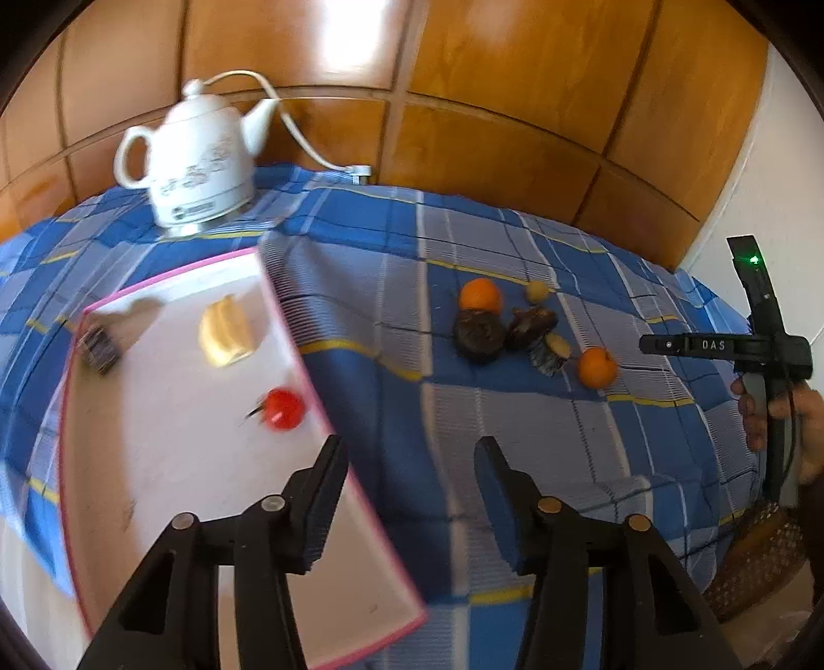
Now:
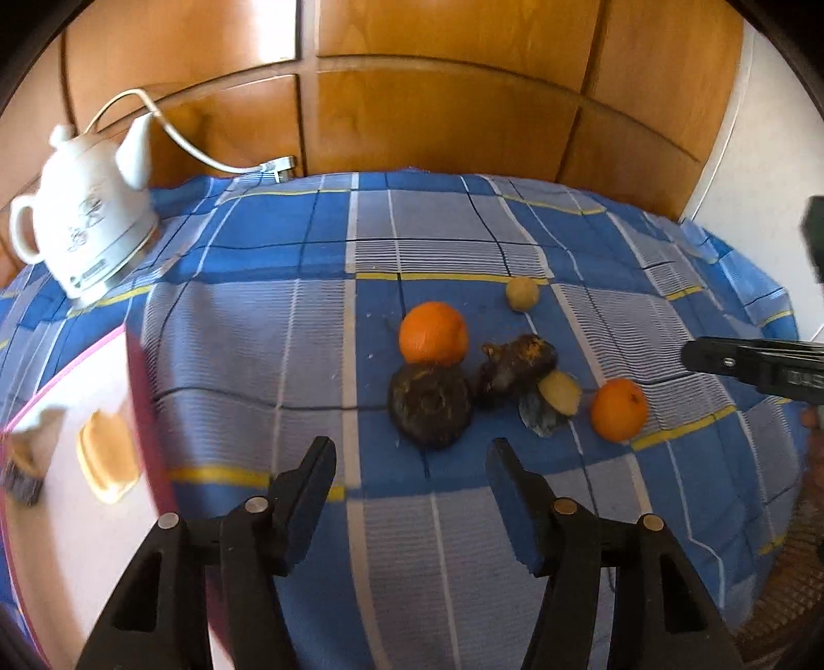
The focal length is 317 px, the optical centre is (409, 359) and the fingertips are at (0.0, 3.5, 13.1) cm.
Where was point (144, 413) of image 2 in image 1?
[277, 304]
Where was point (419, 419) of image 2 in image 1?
[474, 337]
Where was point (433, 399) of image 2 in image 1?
[483, 329]
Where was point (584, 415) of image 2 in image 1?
[573, 369]
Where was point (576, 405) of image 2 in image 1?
[568, 355]
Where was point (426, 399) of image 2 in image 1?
[479, 328]
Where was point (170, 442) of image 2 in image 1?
[301, 327]
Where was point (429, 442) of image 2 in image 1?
[477, 356]
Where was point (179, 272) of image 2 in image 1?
[287, 228]
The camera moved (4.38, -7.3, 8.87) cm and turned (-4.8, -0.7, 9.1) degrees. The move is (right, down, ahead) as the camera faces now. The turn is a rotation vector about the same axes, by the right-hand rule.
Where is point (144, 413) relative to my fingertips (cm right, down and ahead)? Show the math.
Same point in image 1: (277, 304)
Lens distortion: too large to triangulate
Estimated depth ≈ 12.9 cm
Right of the camera ≈ -14.8 cm
Down from the camera ≈ 3.0 cm
Offset = (right, down, depth) - fingertips = (-14.8, 3.0, 12.9) - (0.0, 3.5, 13.1) = (-14.8, -0.5, -0.2) cm
Would the fingertips close on that exact spot? no
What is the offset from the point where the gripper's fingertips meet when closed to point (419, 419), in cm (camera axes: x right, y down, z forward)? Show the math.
Same point in image 1: (474, 337)
Lens distortion: small
Without the rotation = (474, 337) rotated by (4.8, 0.7, -9.1) degrees = (472, 300)
Shift in y = 300 - 419 = -119 px
Pixels from centre = 300 - 359 = -59 px
Depth = (focal length · move down - pixels from centre · move ahead) / shift = (317 · (-7.3) - (-59) · 8.87) / (-119) = (-2314.1 - (-523.33)) / (-119) = -1790.77 / (-119) = 15.0 cm
Right of the camera = (x - centre x) · depth / focal length = (419 - 409) · 15.0 / 317 = 0.5 cm
Down from the camera = (y - centre y) · depth / focal length = (419 - 359) · 15.0 / 317 = 2.8 cm
Offset = (right, down, depth) - fingertips = (0.5, 2.8, 15.0) - (0.0, 3.5, 13.1) = (0.5, -0.7, 1.9) cm
Would the fingertips close on that exact spot? no
